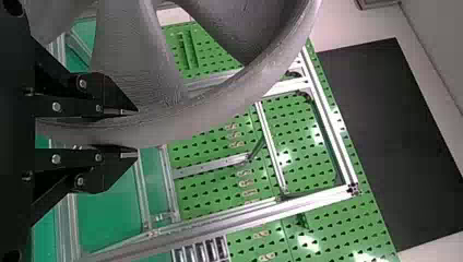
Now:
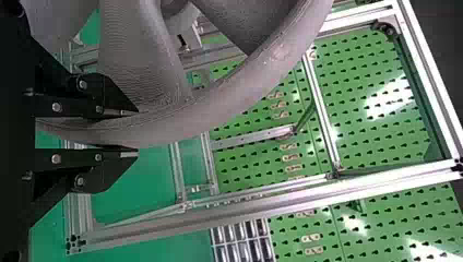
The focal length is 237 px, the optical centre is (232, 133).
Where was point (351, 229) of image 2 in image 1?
[301, 245]
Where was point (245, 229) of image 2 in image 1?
[206, 253]
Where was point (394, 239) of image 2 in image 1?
[336, 251]
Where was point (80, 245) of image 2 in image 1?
out of view
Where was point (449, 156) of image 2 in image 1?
[344, 182]
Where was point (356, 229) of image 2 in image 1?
[305, 245]
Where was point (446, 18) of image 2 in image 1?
[362, 65]
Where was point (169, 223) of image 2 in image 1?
[151, 244]
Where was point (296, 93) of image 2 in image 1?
[250, 124]
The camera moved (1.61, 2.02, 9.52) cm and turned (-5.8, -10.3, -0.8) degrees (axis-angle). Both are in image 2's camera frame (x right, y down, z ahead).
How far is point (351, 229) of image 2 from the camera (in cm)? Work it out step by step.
Match in image 1: (301, 245)
Lens distortion: small
Corrected for the turn = (301, 245) rotated by (5.8, 10.3, 0.8) degrees = (345, 225)
Parallax in x = 345 - 351 = -6 px, too small to triangulate
Depth ≈ 97.9 cm
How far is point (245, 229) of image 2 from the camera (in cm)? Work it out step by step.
Match in image 1: (206, 253)
Lens distortion: small
Corrected for the turn = (206, 253) rotated by (5.8, 10.3, 0.8) degrees = (248, 224)
Parallax in y = 224 - 229 = -5 px, too small to triangulate
Depth ≈ 88.2 cm
